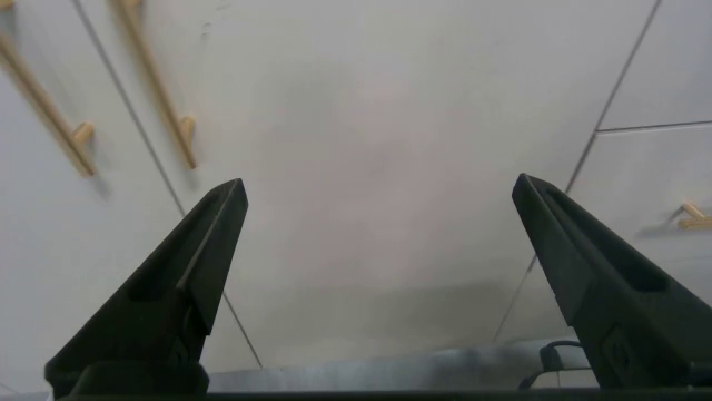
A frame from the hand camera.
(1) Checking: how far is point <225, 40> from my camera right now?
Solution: The z-distance from the camera to point <225, 40> is 238 millimeters.
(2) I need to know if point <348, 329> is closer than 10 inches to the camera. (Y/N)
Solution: N
